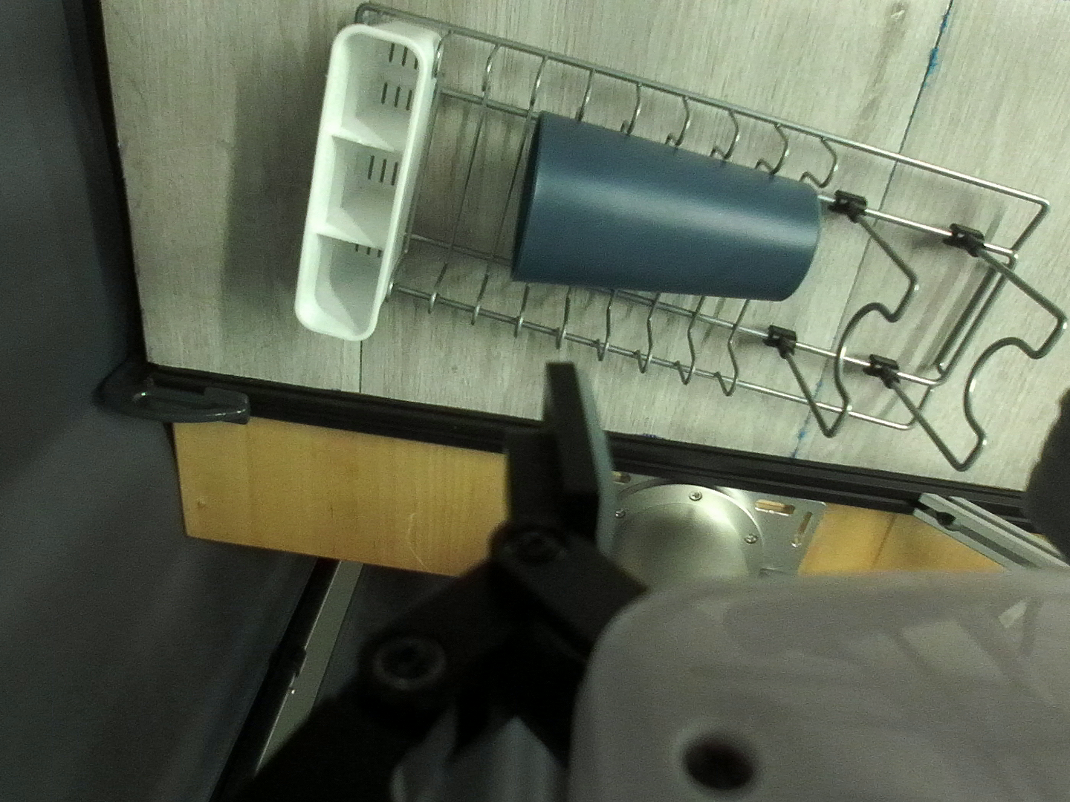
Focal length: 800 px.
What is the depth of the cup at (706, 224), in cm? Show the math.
Actual span ≈ 15.4 cm
Opposite edges: (523, 195), (818, 243)
Span in pixels = √((818 − 523)² + (243 − 195)²) = 299 px
Depth = focal length × actual span ÷ span in pixels = 800 × 15.4 ÷ 299 = 41.2 cm
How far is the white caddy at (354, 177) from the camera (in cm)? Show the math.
Actual span ≈ 5.0 cm
Opposite edges: (313, 171), (415, 187)
Span in pixels = √((415 − 313)² + (187 − 171)²) = 103 px
Depth = focal length × actual span ÷ span in pixels = 800 × 5.0 ÷ 103 = 38.8 cm
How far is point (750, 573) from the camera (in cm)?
56.0
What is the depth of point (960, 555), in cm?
57.9
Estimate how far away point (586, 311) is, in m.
0.518
